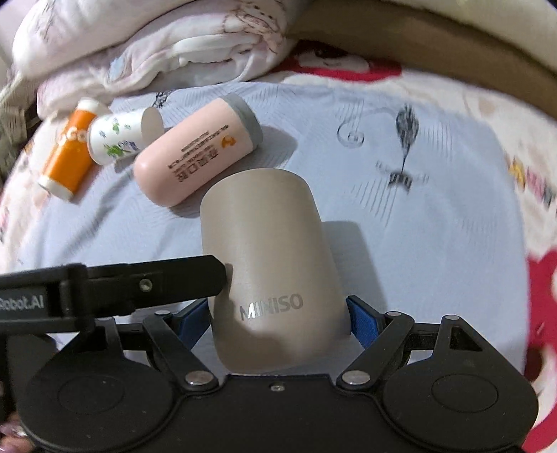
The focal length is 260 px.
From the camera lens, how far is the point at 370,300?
0.172 meters

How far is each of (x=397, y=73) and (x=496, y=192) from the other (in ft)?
0.779

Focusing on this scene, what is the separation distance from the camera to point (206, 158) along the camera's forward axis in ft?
0.684

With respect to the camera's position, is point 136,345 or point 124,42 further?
point 124,42

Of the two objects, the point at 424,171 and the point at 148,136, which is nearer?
the point at 424,171

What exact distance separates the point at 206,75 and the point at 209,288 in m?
0.341

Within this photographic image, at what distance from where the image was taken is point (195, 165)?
207mm

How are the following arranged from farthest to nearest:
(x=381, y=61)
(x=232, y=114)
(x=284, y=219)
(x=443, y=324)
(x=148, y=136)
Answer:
(x=381, y=61), (x=148, y=136), (x=232, y=114), (x=284, y=219), (x=443, y=324)

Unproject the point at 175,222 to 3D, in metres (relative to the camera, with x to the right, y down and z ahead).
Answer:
(-0.095, -0.004, 0.233)

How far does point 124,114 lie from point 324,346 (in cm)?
30.7

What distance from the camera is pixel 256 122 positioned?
0.713ft

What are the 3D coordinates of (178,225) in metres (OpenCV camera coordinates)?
(-0.091, -0.001, 0.230)

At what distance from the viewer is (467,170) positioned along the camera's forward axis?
0.204m

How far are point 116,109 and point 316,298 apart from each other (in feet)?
1.514

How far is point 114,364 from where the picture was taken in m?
0.053

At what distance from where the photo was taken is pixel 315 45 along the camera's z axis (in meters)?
0.382

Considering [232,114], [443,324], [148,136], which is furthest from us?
[148,136]

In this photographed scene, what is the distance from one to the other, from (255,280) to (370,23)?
38.1cm

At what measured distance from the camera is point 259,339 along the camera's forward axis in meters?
0.097

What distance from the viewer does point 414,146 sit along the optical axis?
227 mm

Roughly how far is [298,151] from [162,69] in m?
0.269

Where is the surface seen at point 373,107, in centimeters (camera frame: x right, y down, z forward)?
(10.5, -13.2, 25.9)

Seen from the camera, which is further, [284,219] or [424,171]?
[424,171]
